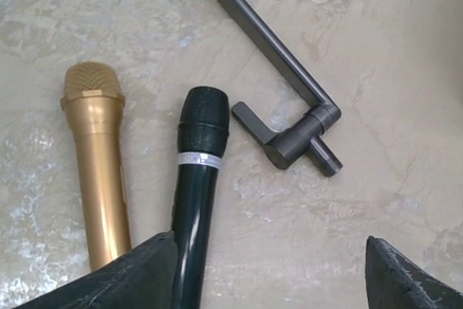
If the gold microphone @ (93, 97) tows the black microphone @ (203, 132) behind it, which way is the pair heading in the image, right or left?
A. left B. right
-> A. left
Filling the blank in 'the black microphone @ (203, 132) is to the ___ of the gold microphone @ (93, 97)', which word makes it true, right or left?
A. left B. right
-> B. right
